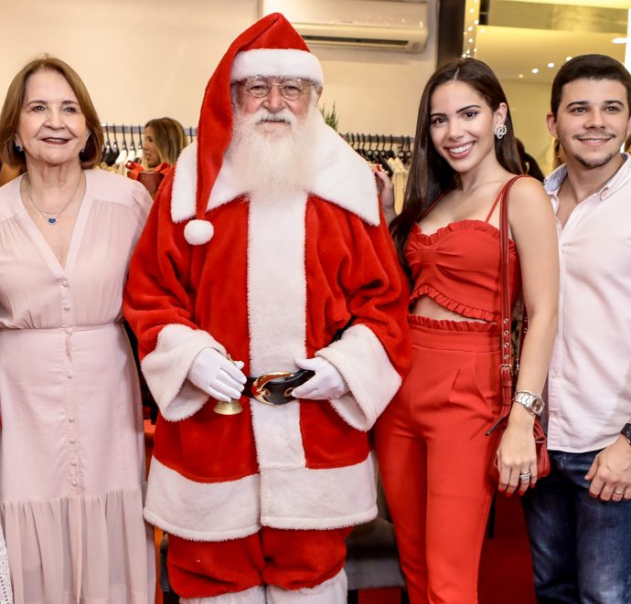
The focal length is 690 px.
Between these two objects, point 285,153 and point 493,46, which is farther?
point 493,46

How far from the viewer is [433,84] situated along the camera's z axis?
6.14 feet

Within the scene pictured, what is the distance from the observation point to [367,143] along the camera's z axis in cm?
552

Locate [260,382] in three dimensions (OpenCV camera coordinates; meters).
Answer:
(-0.14, 0.20, 1.73)

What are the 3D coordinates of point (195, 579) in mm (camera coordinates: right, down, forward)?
(-316, 731, 1813)

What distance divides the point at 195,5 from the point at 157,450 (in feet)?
14.3

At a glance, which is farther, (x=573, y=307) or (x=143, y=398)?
(x=143, y=398)

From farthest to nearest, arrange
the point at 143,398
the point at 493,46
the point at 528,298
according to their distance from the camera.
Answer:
the point at 493,46
the point at 143,398
the point at 528,298

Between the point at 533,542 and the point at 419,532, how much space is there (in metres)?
0.34

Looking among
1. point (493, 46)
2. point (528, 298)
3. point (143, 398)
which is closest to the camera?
point (528, 298)

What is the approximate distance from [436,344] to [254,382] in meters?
0.48

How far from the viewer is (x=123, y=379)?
6.44 ft

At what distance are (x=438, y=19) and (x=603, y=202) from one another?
4308 mm

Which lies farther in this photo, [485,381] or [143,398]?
[143,398]

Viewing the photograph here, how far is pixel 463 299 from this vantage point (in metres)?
1.76

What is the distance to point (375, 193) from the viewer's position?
1.87 meters

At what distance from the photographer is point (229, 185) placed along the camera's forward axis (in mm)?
1793

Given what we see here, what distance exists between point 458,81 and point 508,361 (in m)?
0.74

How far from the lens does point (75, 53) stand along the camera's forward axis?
5223 mm

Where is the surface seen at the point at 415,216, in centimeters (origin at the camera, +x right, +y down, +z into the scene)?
(29, -25, 200)

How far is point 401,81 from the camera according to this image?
5.57m

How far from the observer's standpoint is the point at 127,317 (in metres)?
1.81

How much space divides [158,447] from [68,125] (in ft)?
3.01
